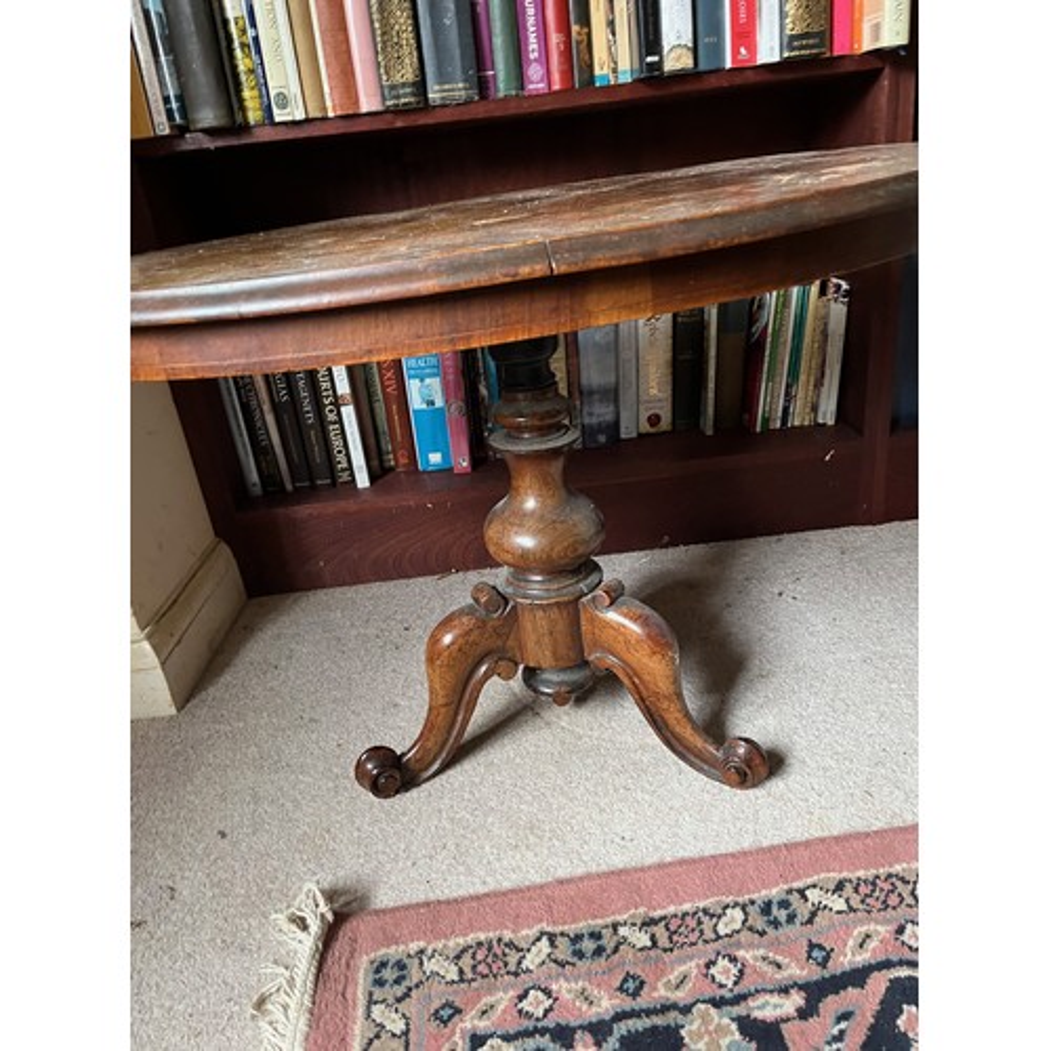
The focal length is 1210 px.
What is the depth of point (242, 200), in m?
2.19
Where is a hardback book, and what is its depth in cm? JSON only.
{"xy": [833, 347], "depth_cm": 220.0}
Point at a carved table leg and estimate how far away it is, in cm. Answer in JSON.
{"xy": [448, 690], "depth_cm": 169.4}
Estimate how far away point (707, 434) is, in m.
2.31
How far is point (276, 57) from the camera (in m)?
1.83
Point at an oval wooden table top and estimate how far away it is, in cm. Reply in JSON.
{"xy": [516, 263], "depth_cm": 117.3}
